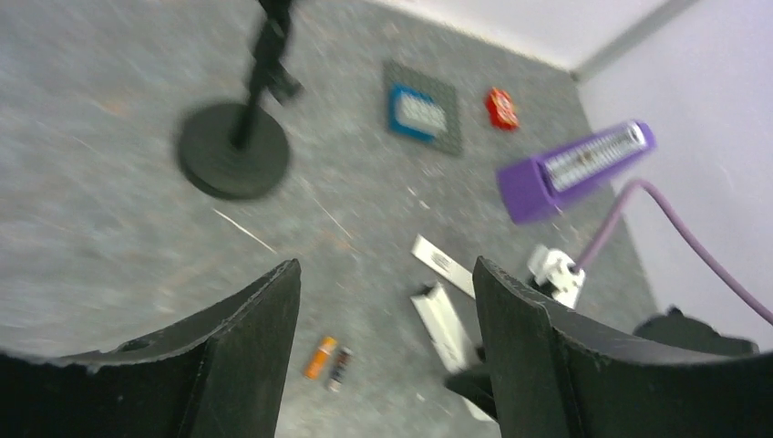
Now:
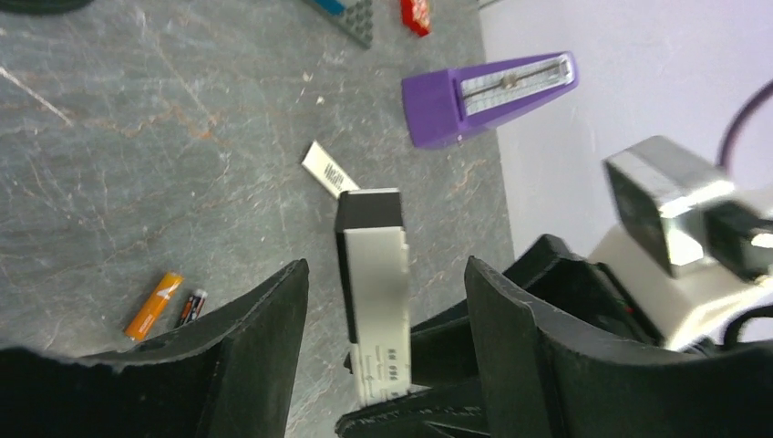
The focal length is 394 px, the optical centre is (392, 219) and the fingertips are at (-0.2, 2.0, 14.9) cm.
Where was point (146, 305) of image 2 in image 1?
[314, 357]
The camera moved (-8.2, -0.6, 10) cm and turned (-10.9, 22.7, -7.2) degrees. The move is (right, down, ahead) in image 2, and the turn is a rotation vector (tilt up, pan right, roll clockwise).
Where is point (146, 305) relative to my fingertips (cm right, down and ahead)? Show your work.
In image 1: (314, 357)
Lens distortion: small
Corrected for the turn = (314, 357) rotated by (10.9, -22.7, 7.2) degrees = (121, 271)
Shift in y = 271 - 305 = -34 px
Pixels from centre = 271 - 219 = 52 px
Depth = (focal length * move down - pixels from centre * move ahead) / shift = (394 * (-0.6) - 52 * 10) / (-34) = (-236.4 - 520) / (-34) = -756.4 / (-34) = 22.2 cm
Right of the camera = (x - centre x) * depth / focal length = (146 - 392) * 22.2 / 394 = -13.9 cm
Down from the camera = (y - centre y) * depth / focal length = (305 - 219) * 22.2 / 394 = 4.8 cm
From the fingertips = (right, down, depth) - fingertips = (-13.9, 4.8, 22.2) - (-0.2, 2.0, 14.9) = (-13.7, 2.8, 7.3) cm
Is that point where the fingertips would close? no
